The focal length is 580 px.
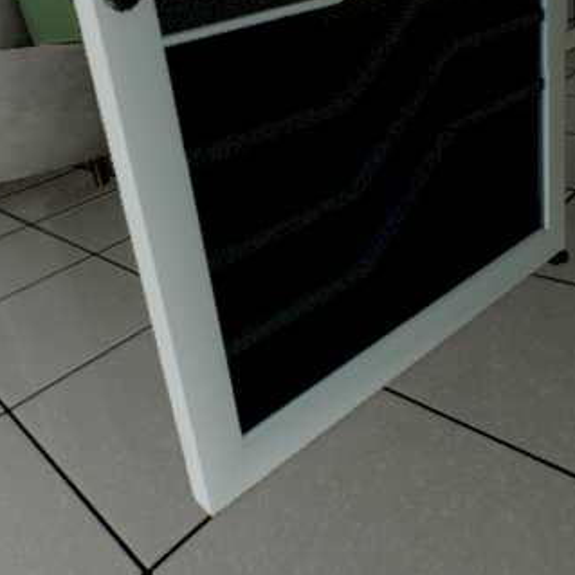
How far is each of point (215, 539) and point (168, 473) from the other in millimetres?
149

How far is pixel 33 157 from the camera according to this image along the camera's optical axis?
2.12 m

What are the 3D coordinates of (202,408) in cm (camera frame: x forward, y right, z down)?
(83, -12, 16)

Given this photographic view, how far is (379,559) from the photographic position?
2.80 feet

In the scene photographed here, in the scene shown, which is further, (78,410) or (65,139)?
(65,139)

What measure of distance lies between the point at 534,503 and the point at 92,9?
851mm

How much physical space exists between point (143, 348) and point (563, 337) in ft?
2.71

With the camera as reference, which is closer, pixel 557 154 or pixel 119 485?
pixel 119 485

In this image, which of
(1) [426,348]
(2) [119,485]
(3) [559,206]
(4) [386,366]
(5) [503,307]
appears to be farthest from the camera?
(3) [559,206]

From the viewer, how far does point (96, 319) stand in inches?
56.2

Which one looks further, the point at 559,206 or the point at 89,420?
the point at 559,206

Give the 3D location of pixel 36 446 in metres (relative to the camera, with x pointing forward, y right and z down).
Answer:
(1.07, -0.47, 0.29)

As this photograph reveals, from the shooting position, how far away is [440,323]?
1.19 m

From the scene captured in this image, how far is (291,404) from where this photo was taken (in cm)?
97

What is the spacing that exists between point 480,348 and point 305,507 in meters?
0.48

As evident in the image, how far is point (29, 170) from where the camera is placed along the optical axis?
215 cm

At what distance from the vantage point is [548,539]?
0.87m

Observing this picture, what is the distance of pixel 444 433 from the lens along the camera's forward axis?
3.37 ft

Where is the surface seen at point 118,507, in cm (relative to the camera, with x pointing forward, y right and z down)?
(94, -27, 33)

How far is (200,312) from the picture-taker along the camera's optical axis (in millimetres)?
775

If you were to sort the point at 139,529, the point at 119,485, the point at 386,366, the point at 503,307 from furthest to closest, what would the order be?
the point at 503,307 > the point at 386,366 > the point at 119,485 > the point at 139,529

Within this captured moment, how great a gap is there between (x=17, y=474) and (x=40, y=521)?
12cm

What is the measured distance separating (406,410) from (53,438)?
0.63m
